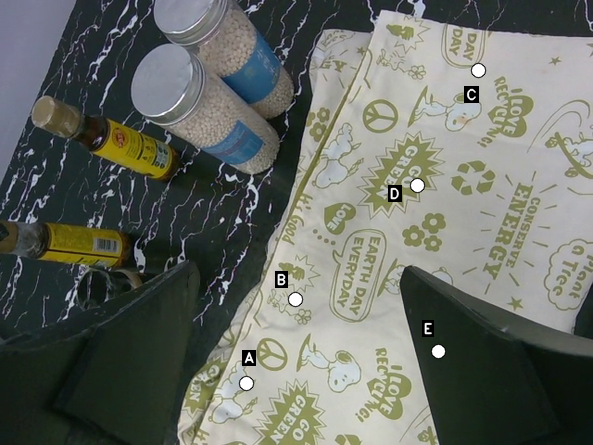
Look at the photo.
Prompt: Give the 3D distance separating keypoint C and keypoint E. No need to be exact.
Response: Keypoint E lies at a distance from keypoint C of about 11 inches.

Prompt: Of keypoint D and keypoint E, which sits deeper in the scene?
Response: Of keypoint D and keypoint E, the one farther from the camera is keypoint D.

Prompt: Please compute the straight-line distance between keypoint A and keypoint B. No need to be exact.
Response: From keypoint A to keypoint B it is 4 inches.

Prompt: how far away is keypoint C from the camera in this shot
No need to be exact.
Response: Looking through the camera, keypoint C is about 12 inches away.

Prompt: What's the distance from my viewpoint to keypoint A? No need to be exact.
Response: The camera depth at keypoint A is 13 inches.

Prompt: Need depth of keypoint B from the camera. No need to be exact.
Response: Keypoint B sits 12 inches from the camera.

